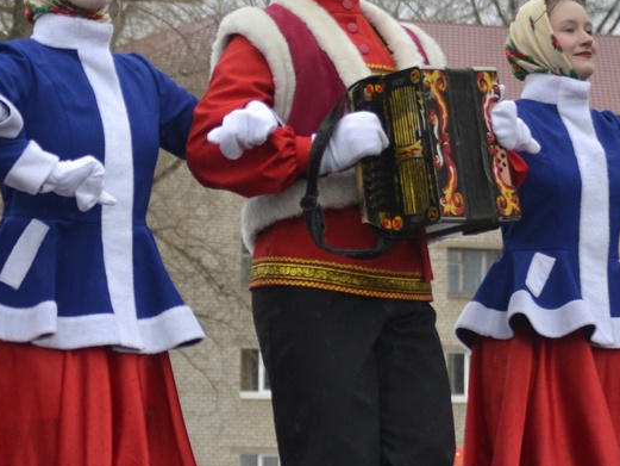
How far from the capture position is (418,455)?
200 inches

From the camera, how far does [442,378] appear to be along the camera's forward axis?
5286 mm

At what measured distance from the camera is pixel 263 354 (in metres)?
5.32

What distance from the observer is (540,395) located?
216 inches

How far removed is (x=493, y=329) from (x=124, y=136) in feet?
4.11

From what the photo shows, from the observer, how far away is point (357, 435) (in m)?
4.99

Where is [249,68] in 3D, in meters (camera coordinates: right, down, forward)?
(-0.17, -0.45, 5.22)

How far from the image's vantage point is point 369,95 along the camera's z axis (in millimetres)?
5032

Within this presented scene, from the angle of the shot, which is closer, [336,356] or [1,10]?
[336,356]

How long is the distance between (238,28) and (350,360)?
0.99 m

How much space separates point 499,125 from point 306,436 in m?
1.05

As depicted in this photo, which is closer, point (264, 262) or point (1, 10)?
point (264, 262)

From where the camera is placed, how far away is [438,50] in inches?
230

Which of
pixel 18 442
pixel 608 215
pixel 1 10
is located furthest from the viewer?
pixel 1 10

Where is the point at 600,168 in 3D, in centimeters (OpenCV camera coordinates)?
(87, -19, 579)

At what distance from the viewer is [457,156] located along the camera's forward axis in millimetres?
4989

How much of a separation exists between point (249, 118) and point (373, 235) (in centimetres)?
56

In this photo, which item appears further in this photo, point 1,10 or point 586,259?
point 1,10

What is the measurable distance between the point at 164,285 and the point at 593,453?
51.1 inches

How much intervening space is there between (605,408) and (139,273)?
1396 mm

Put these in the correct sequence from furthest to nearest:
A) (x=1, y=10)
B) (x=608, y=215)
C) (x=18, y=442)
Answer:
(x=1, y=10), (x=608, y=215), (x=18, y=442)

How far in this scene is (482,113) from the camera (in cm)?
509

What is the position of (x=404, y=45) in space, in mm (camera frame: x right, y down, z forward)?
(269, -536, 5504)
